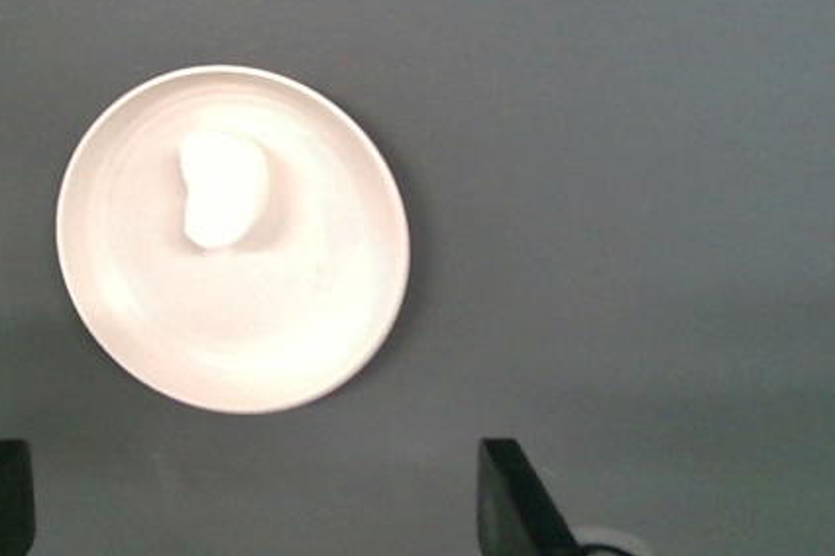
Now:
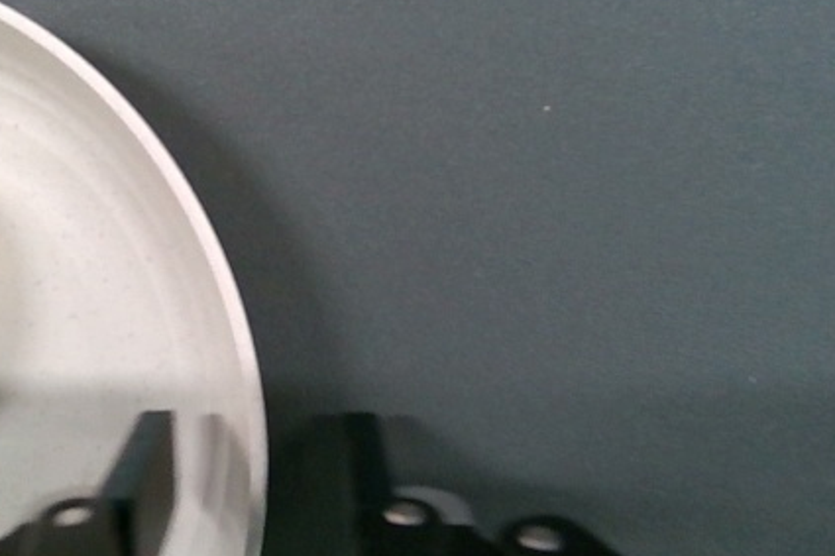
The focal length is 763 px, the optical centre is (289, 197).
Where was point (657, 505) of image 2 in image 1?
[533, 262]
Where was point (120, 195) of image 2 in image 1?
[328, 154]
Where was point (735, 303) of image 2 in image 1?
[562, 186]
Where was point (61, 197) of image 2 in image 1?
[300, 155]
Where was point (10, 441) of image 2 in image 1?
[277, 254]
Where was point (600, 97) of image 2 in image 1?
[514, 109]
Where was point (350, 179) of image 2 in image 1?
[416, 143]
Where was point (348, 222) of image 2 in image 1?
[415, 160]
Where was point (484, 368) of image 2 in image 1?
[469, 214]
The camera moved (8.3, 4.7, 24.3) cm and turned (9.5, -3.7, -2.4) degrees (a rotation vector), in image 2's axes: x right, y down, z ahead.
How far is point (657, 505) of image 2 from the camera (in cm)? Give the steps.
Same point in image 1: (533, 262)
Lens distortion: small
With the camera's turn undone = (533, 262) rotated by (-9.5, 3.7, 2.4) degrees = (591, 408)
Disparity in y = 408 - 505 = -97 px
Pixels from centre = 408 - 197 = 211 px
Depth = (focal length * move down - pixels from centre * move ahead) / disparity = (763 * 4.7 - 211 * 24.3) / (-97) = (3586.1 - 5127.3) / (-97) = -1541.2 / (-97) = 15.9 cm
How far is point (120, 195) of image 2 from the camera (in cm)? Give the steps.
Same point in image 1: (328, 154)
Lens distortion: small
With the camera's turn undone = (328, 154) rotated by (-9.5, 3.7, 2.4) degrees = (377, 284)
Disparity in x = 377 - 120 = 257 px
Pixels from centre = 377 - 289 = 88 px
Depth = (focal length * move right - pixels from centre * move ahead) / disparity = (763 * 8.3 - 88 * 24.3) / 257 = (6332.9 - 2138.4) / 257 = 4194.5 / 257 = 16.3 cm
